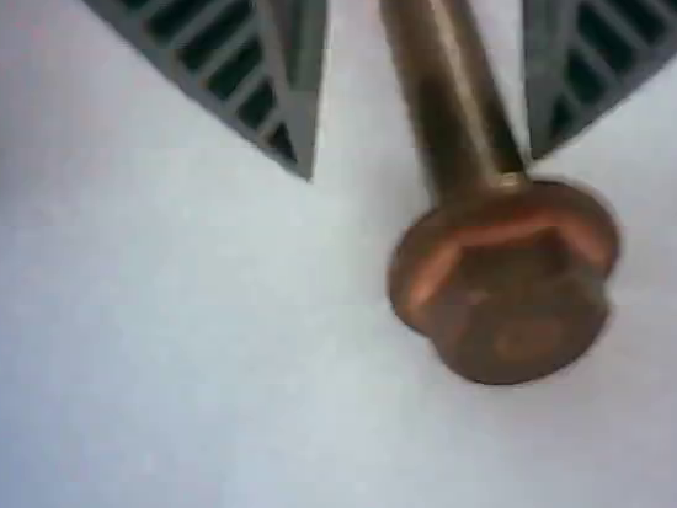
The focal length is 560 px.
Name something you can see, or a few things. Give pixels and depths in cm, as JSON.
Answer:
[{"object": "white paper", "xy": [128, 401], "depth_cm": 15.6}]

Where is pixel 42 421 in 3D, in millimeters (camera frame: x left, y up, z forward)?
(85, -48, 159)

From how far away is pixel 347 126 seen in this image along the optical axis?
0.109m

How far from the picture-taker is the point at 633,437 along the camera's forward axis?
0.171m

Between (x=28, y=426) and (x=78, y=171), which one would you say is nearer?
(x=78, y=171)

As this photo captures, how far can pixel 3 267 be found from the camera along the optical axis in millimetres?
127

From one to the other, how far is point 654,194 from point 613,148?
0.64 inches

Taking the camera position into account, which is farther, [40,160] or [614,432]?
[614,432]

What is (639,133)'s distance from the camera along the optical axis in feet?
0.368

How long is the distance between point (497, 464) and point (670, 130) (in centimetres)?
11.3

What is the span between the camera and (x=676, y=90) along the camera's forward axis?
0.351 ft

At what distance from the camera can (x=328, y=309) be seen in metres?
0.138

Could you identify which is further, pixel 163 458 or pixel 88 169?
pixel 163 458

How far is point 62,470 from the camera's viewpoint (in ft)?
0.569

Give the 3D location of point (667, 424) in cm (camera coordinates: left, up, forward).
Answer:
(-9.7, -5.0, 16.8)

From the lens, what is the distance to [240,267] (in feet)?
0.423

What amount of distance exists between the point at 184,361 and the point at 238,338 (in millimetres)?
17

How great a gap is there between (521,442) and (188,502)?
11.0 cm
